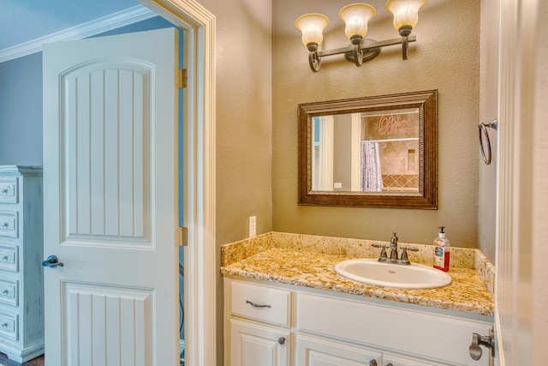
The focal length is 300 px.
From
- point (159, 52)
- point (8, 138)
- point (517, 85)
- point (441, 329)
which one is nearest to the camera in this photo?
point (517, 85)

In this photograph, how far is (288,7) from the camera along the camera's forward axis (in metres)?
1.94

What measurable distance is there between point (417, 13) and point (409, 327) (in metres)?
1.50

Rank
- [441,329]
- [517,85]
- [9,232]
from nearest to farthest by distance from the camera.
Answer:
[517,85] < [441,329] < [9,232]

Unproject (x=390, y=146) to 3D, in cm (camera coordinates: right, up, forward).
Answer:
(66, 21, 168)

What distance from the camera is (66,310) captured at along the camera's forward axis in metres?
1.56

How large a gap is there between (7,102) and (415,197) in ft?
12.1

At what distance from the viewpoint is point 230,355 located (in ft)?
4.99

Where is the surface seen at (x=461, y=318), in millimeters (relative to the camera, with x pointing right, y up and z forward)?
(686, -496, 1094)

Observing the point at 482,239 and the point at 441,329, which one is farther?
the point at 482,239

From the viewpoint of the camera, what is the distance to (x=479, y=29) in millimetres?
1505

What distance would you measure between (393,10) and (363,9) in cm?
15

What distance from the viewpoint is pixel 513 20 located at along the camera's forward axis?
374 mm

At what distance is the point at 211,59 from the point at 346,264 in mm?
1218

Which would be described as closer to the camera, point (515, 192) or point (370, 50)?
point (515, 192)

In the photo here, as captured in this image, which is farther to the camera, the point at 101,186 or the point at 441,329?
the point at 101,186

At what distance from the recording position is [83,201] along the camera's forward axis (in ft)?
4.97

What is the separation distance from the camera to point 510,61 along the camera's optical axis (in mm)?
411

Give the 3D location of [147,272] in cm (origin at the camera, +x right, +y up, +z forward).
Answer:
(-61, -43, 144)

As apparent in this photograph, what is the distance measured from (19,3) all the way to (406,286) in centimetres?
299

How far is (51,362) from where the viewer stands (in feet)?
5.22

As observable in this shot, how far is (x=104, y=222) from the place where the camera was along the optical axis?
58.5 inches

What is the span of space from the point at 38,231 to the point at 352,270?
7.81ft
